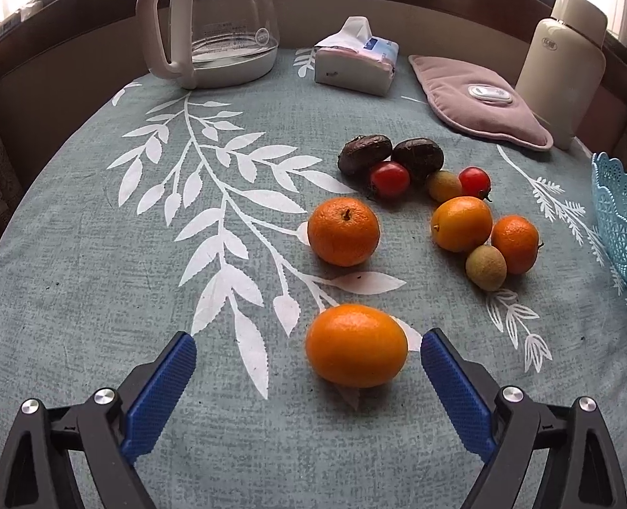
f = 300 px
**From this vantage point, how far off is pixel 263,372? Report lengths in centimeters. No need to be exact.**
13 centimeters from the camera.

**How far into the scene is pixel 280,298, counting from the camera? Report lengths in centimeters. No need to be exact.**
16 centimeters or so.

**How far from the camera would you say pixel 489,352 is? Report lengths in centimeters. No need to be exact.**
Roughly 14 centimeters.

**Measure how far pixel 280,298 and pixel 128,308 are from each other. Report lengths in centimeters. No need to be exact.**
Looks like 9 centimeters.

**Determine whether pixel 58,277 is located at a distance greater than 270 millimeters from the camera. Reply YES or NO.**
NO

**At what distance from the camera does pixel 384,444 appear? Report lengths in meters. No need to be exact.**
It's about 0.11 meters away.

